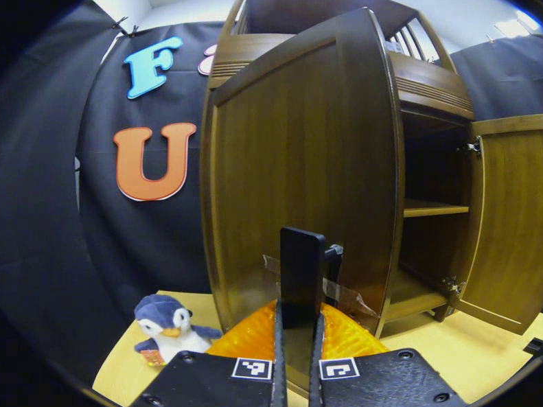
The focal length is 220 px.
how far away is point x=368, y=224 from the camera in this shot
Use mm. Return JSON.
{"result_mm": 116}
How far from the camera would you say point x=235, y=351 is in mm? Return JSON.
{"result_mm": 72}
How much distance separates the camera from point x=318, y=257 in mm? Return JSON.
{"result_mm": 98}
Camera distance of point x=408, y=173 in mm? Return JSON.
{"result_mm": 574}
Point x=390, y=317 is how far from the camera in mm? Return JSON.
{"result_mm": 363}
